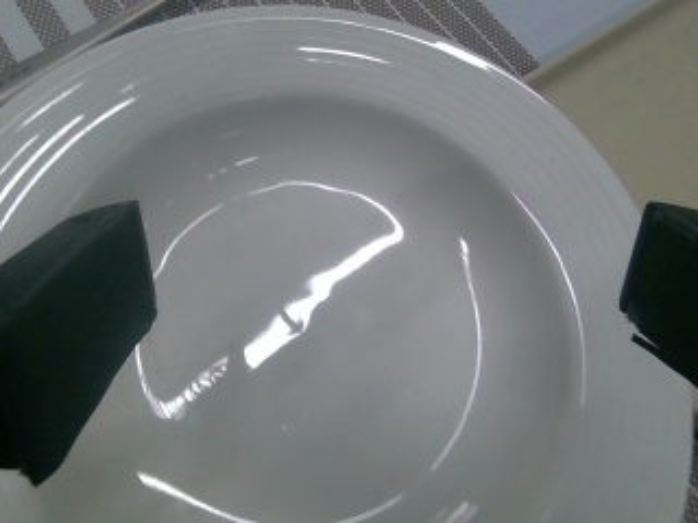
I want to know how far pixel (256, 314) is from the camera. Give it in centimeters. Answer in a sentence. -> It's 15.0 cm away.
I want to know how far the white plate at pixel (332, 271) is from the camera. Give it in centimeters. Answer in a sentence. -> It's 15.8 cm away.
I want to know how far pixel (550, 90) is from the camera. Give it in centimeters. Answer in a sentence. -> It's 20.1 cm away.
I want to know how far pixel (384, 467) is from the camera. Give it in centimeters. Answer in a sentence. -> It's 14.0 cm away.
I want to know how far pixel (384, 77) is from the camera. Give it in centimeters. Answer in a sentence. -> It's 15.9 cm away.
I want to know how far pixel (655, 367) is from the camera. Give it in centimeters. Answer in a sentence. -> It's 13.3 cm away.
